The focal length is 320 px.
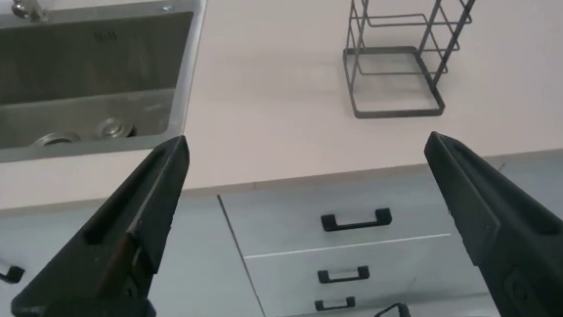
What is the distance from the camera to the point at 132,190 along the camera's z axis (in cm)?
9.4

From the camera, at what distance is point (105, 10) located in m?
0.65

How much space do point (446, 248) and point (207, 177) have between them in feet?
1.69

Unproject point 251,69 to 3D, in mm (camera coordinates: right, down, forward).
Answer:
(-43, -128, 462)

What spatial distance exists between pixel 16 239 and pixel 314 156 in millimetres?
382

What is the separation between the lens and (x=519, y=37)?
502mm

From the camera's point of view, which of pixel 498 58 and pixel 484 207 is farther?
pixel 498 58

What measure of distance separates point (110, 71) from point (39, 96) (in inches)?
7.22

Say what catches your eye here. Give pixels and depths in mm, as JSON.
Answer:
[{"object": "rack", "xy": [401, 48], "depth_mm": 479}, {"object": "drawers", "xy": [355, 239], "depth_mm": 522}]

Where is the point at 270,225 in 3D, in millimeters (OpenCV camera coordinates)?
(-16, 94, 443)

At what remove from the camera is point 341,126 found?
0.37 m

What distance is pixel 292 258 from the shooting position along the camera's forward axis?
557 mm

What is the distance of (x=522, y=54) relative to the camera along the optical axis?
18.39 inches

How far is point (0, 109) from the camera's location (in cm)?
71.9

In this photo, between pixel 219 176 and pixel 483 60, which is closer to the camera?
pixel 219 176

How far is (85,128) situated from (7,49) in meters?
0.22

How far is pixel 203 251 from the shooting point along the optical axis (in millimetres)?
492

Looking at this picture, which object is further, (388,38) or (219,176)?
(388,38)
